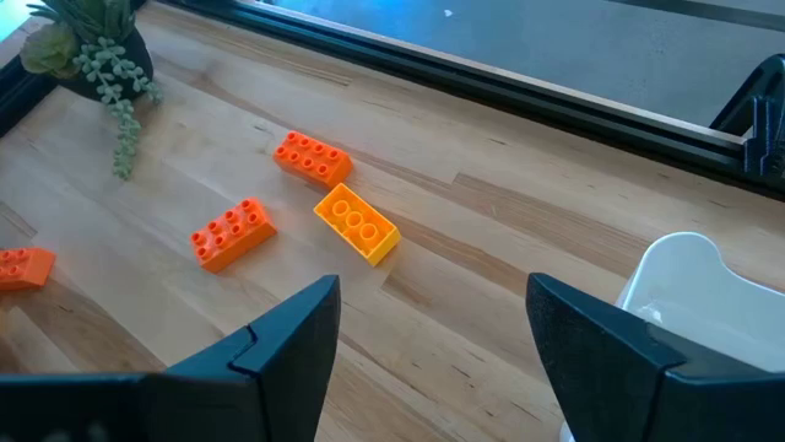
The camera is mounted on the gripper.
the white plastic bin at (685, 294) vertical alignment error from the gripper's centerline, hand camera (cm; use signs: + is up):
-6.3
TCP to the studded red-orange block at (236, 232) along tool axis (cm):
20.3
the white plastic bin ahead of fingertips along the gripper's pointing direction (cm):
10.2
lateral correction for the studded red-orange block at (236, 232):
left
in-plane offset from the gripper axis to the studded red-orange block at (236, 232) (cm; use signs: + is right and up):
[-14.5, -6.6]
